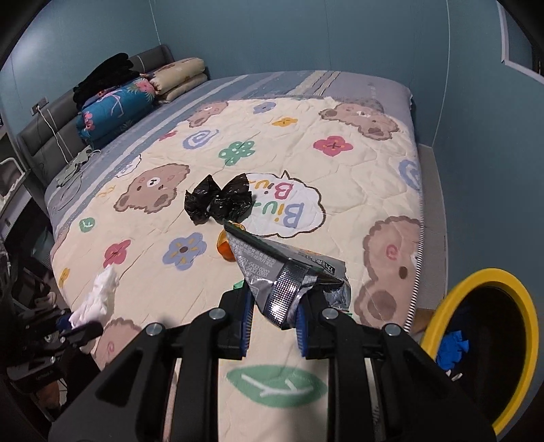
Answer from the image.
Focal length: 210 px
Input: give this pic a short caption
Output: gripper holding a wrapper over a bed
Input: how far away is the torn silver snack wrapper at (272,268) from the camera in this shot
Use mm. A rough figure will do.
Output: In camera coordinates, the torn silver snack wrapper at (272,268) has a depth of 101 millimetres.
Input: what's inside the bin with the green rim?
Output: the rim is yellow; something blue's inside
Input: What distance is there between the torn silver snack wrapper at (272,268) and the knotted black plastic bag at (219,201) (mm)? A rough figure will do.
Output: The distance from the torn silver snack wrapper at (272,268) to the knotted black plastic bag at (219,201) is 270 millimetres.
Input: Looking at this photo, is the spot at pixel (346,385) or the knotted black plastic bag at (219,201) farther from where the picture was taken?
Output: Depth comparison of the spot at pixel (346,385) and the knotted black plastic bag at (219,201): the farther is the knotted black plastic bag at (219,201).
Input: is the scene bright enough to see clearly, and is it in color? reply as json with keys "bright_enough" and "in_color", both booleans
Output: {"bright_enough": true, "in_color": true}
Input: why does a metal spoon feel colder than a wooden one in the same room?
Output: metal conducts heat away from your hand faster than wood does.
